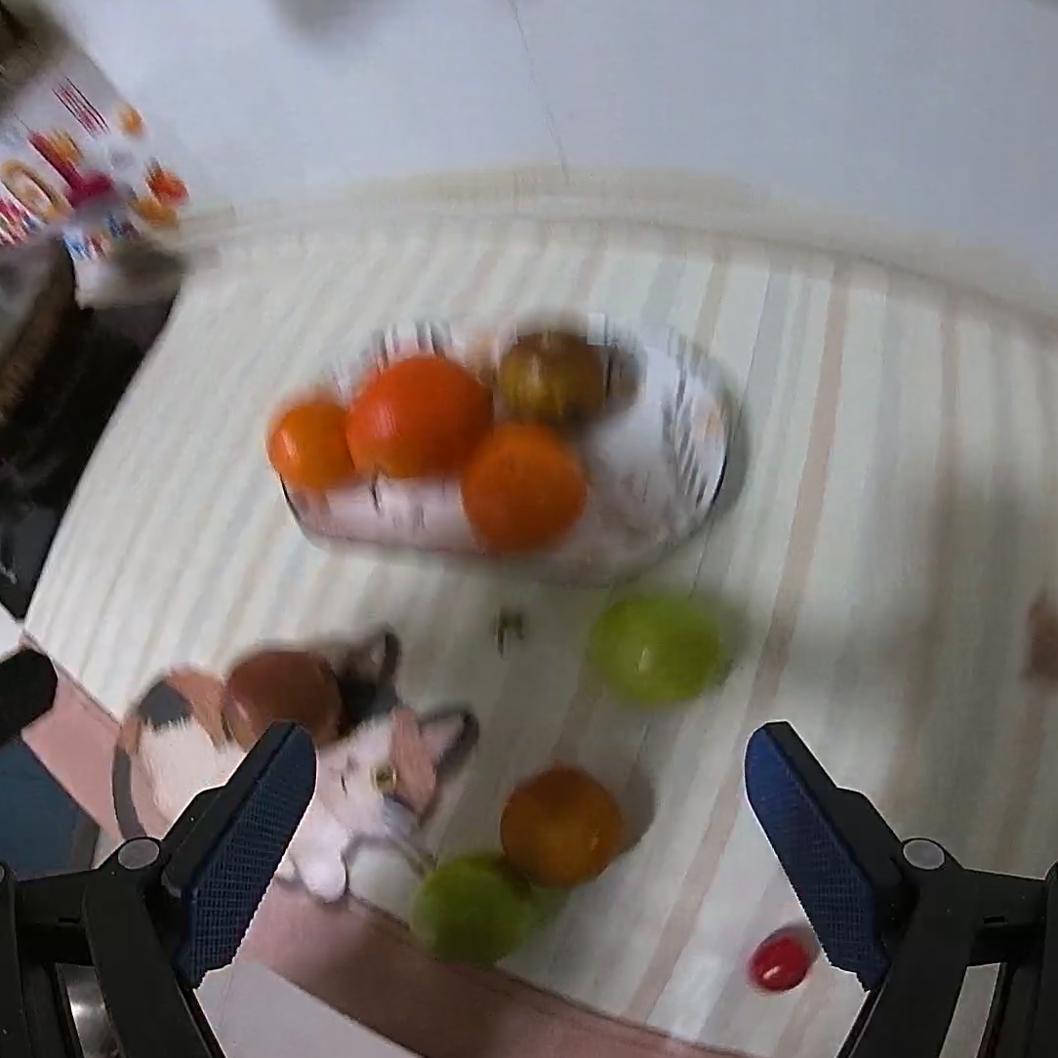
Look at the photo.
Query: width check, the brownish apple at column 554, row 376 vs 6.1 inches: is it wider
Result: No
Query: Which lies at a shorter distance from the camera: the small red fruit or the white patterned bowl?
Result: The small red fruit
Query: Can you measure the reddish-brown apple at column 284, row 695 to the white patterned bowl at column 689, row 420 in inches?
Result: 10.3 inches
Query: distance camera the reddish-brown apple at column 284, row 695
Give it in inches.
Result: 11.3 inches
